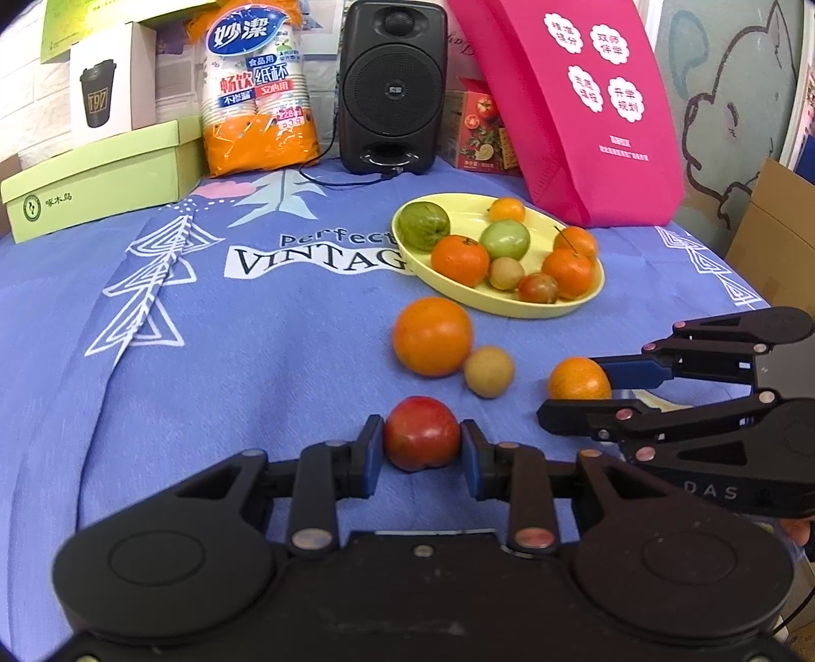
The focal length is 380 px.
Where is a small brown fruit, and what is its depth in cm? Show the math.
Pixel: (488, 370)
Edge pixels: (471, 390), (506, 353)
Size in pixels = √((506 - 471)² + (390 - 353)²) = 51 px
Physical size ≈ 2.6 cm
Depth = focal length · physical size / size in pixels = 380 · 2.6 / 51 = 19.4 cm
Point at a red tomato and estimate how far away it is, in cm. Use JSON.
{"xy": [422, 433], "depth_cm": 13.5}
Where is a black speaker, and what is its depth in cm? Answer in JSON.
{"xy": [391, 87], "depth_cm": 36.9}
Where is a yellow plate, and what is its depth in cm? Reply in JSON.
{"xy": [474, 296], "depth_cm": 24.6}
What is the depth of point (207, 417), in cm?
15.6
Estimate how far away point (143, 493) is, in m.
0.120
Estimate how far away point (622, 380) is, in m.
0.179
